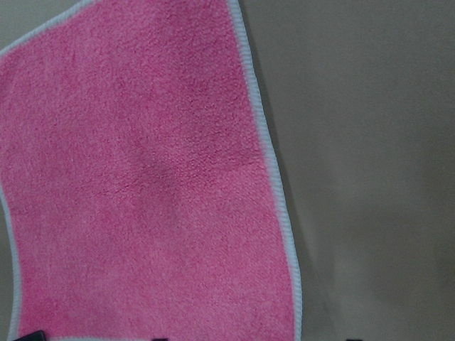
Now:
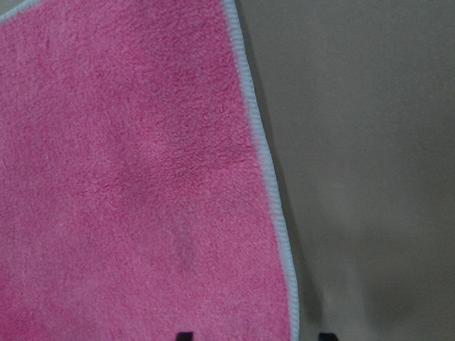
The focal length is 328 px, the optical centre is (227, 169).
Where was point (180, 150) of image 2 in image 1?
[194, 154]
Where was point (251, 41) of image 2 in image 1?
[258, 56]
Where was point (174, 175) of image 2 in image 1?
[189, 176]
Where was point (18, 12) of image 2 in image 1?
[47, 28]
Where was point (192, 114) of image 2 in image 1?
[205, 121]
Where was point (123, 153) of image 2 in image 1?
[142, 156]
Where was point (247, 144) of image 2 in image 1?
[254, 148]
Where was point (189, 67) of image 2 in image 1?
[202, 80]
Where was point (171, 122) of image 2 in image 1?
[186, 128]
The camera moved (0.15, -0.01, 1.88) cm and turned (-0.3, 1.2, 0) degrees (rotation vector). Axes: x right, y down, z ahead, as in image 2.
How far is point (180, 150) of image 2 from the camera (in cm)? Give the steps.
Same point in image 1: (194, 154)
Lens distortion: small
With the camera's turn undone = (194, 154) rotated by (0.3, -1.2, 0) degrees = (187, 152)
Parallax in x = 187 - 180 = 7 px, too small to triangulate
Depth ≈ 17.9 cm
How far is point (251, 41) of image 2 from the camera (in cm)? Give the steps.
Same point in image 1: (258, 56)
Lens distortion: small
With the camera's turn undone = (258, 56) rotated by (0.3, -1.2, 0) degrees = (251, 54)
Parallax in y = 54 - 41 = 13 px
Pixels from centre = 54 - 169 = -115 px
Depth = (focal length · move down - pixels from centre · move ahead) / parallax = (328 · (-0.01) - (-115) · 1.88) / 13 = (-3.28 - (-216.2)) / 13 = 212.92 / 13 = 16.4 cm
